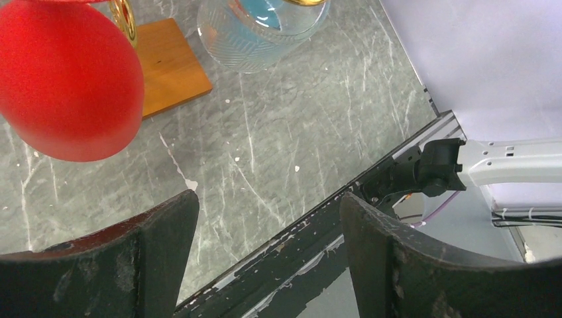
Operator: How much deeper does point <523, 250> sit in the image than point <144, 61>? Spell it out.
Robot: thirty-seven centimetres
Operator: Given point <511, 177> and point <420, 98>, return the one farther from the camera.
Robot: point <420, 98>
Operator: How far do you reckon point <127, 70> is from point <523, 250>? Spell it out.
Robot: ninety-nine centimetres
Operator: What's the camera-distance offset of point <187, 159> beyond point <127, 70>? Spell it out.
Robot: twenty-six centimetres
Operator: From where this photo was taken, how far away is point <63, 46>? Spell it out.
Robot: twelve centimetres
